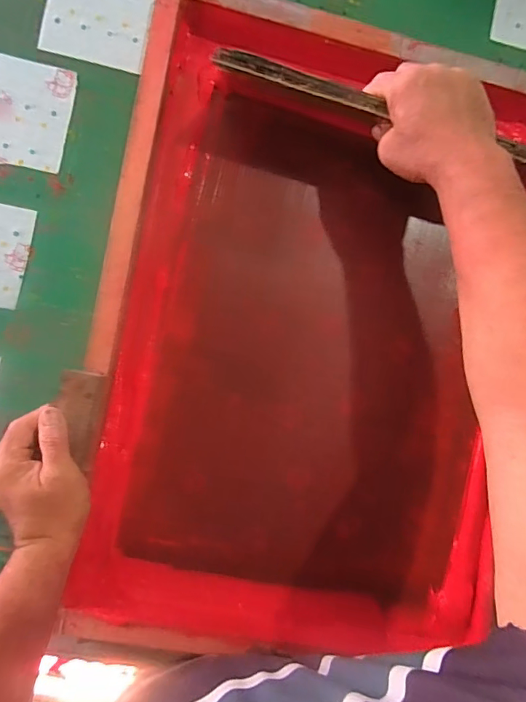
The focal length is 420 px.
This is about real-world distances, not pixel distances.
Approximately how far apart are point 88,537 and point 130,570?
63 mm

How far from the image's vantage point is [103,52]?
20.58 inches

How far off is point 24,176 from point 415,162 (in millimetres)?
432

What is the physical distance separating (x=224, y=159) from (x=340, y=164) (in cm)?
14.8

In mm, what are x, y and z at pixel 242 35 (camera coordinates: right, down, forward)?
(-18, -354, 496)

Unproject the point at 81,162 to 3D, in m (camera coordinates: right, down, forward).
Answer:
(-0.205, -0.215, 0.517)

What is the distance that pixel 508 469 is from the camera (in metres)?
0.266

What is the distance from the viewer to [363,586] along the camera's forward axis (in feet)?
1.602

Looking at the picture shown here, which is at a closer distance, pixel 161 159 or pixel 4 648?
pixel 4 648

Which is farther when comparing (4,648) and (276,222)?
(276,222)

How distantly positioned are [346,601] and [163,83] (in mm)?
630

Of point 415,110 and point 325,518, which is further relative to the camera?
point 325,518

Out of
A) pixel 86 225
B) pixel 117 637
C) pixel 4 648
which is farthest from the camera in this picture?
pixel 86 225

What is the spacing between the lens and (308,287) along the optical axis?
49.8 cm

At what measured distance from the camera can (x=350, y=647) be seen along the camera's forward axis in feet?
1.539

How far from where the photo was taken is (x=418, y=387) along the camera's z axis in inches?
19.53

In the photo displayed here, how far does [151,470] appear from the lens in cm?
48.9

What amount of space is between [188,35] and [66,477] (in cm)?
50.8

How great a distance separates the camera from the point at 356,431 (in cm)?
49.7

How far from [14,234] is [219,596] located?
47.9 cm

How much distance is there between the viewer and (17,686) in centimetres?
33.6

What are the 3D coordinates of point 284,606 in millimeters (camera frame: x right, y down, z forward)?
(29, 307, 480)

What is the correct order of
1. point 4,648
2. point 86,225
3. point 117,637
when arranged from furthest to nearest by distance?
point 86,225 → point 117,637 → point 4,648
